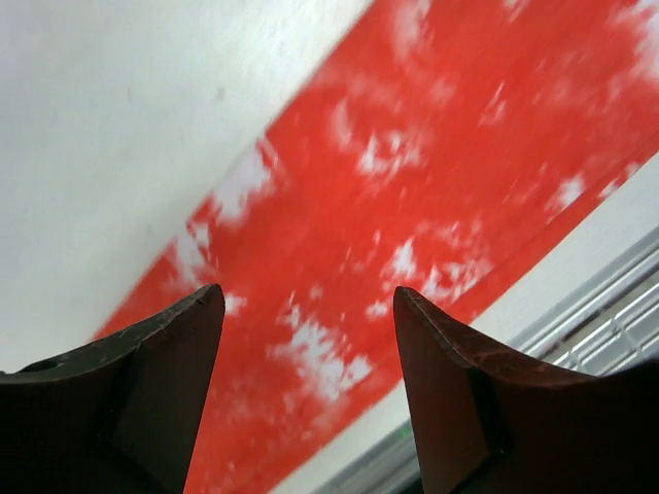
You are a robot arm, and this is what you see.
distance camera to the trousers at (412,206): 0.253 meters
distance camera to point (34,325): 0.241 meters
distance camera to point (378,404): 0.309 meters
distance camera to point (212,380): 0.270 meters
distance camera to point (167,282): 0.245 meters
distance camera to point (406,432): 0.324 meters
